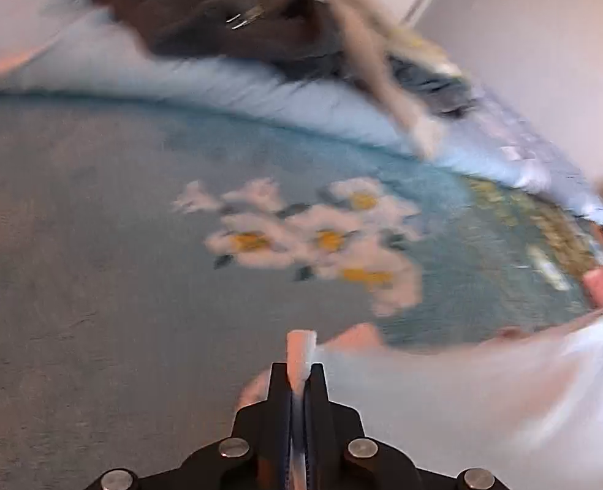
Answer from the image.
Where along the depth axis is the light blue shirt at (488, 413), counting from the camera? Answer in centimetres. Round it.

approximately 22 centimeters

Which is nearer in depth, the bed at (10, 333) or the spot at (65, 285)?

the bed at (10, 333)

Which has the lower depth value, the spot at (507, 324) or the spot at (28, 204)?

the spot at (28, 204)

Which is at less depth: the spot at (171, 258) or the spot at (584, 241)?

the spot at (171, 258)

